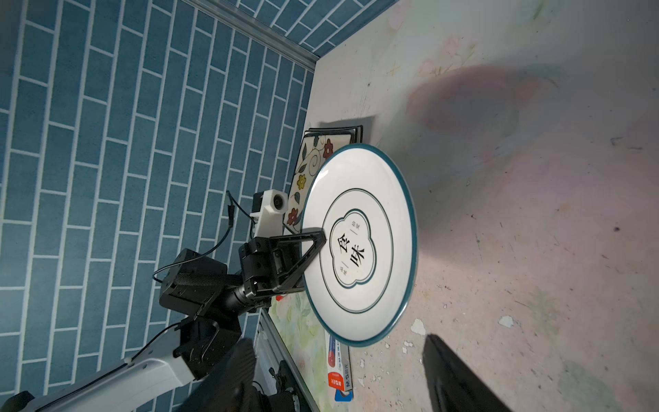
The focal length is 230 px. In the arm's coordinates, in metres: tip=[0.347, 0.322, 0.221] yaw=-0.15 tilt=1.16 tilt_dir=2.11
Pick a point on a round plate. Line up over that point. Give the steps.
Round plate: at (360, 272)
Going straight down, the gripper lands at: (526, 320)
Error right in the picture ≈ -0.091 m
Error up in the picture ≈ 0.042 m
Picture right, in the arm's axes = (cos(yaw), sin(yaw)) = (cos(-0.15), sin(-0.15)) = (0.989, -0.149)
Picture up, in the arm's axes = (-sin(yaw), cos(yaw)) = (0.149, 0.989)
Move = error right · picture right + error up · picture up = -0.091 · (0.989, -0.149) + 0.042 · (0.149, 0.989) = (-0.084, 0.055) m
Goal = tip + move = (0.347, 0.322) + (-0.084, 0.055) = (0.263, 0.377) m
Distance to move = √((-0.084)² + 0.055²) = 0.100 m
Lined up to begin with (within 0.02 m)? 0.100 ≥ 0.02, so no
